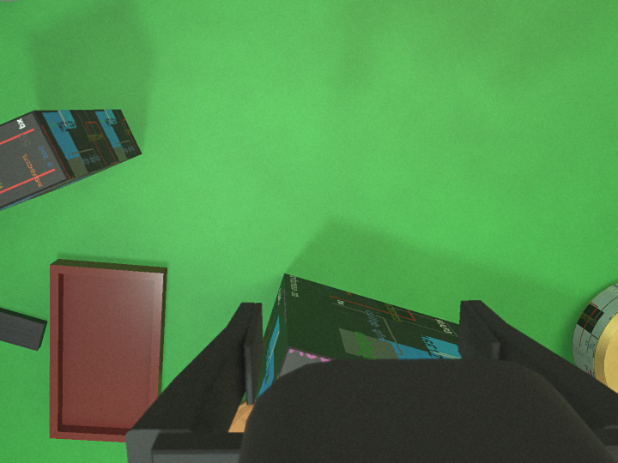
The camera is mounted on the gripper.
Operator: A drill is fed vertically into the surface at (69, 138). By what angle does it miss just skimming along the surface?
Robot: 0 deg.
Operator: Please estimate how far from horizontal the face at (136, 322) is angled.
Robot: 0 deg.
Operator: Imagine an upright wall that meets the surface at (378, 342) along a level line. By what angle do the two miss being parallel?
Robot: 0 deg.
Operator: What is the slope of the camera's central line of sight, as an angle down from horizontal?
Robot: 77 deg.
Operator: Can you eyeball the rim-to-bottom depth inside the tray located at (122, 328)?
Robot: 0.3 inches.
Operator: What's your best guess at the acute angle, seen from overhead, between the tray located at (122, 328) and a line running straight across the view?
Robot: 84 deg.
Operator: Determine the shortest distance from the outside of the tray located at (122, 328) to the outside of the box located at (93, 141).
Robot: 1.8 inches.
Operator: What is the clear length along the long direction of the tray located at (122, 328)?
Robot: 4.2 inches.
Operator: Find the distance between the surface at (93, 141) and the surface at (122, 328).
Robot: 5.5 inches.
